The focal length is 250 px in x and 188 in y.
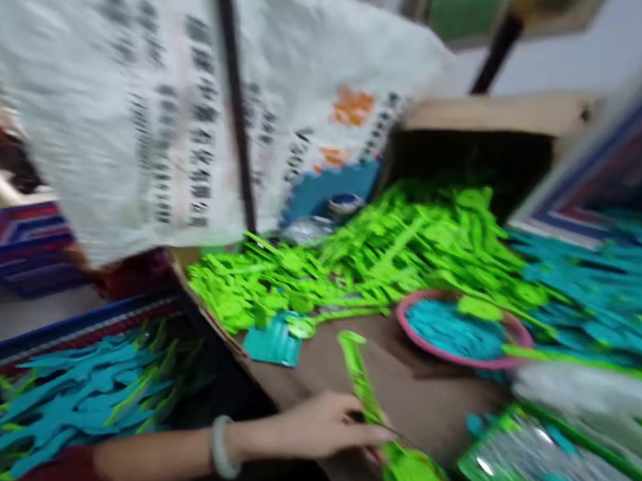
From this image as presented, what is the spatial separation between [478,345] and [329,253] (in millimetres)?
348

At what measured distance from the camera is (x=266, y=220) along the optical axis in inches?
26.34

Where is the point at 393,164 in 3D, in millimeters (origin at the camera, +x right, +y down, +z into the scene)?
(168, -244, 716)

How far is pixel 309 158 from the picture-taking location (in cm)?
57.0

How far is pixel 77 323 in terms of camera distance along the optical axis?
704mm

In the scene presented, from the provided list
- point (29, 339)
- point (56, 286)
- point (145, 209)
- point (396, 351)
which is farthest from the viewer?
point (56, 286)

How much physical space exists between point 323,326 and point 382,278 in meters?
0.179

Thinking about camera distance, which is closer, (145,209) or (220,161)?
(145,209)

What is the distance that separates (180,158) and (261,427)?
0.494 meters

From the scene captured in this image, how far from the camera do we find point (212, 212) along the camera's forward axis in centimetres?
49.7

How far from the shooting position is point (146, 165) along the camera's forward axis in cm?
34.8

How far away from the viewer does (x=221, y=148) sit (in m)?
0.435

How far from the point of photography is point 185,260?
26.13 inches

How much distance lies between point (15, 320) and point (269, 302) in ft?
6.373

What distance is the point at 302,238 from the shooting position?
2.228 feet

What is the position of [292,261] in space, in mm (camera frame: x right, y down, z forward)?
(-65, 62, 574)

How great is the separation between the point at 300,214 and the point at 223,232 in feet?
0.682

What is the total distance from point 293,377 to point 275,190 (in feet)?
1.632

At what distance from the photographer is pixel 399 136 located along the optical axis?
0.679 metres

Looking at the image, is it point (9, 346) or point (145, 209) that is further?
point (9, 346)

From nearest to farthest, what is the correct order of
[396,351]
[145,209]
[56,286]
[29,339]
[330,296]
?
[145,209], [396,351], [330,296], [29,339], [56,286]

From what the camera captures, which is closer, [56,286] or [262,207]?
[262,207]

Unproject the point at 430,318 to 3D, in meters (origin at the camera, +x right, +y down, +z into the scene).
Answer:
(0.181, 0.177, 0.466)
